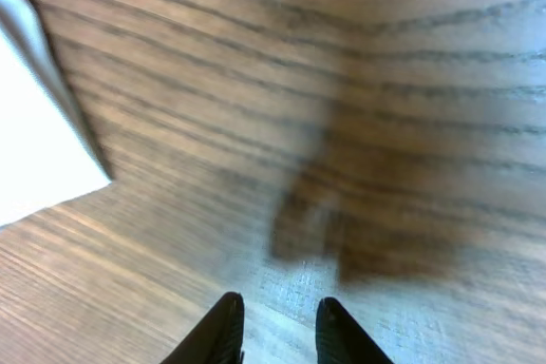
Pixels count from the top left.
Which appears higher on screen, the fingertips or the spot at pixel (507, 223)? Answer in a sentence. The spot at pixel (507, 223) is higher in the photo.
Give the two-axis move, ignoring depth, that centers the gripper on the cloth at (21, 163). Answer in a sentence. The end effector points straight at the cloth at (21, 163) after shifting 8.1 centimeters left and 3.3 centimeters up.
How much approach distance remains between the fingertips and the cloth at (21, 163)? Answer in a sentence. The remaining forward travel before the fingers are even with the cloth at (21, 163) is 2.9 centimeters.
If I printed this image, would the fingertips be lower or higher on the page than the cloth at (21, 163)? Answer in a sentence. The fingertips are lower in the image.
